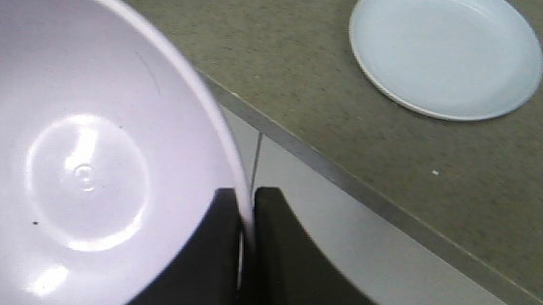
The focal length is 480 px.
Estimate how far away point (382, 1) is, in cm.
61.3
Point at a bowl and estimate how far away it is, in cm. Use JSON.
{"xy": [65, 167], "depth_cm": 17.0}
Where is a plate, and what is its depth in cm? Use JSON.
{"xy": [444, 46], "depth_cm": 58.9}
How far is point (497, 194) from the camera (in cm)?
49.4
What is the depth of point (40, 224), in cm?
17.1
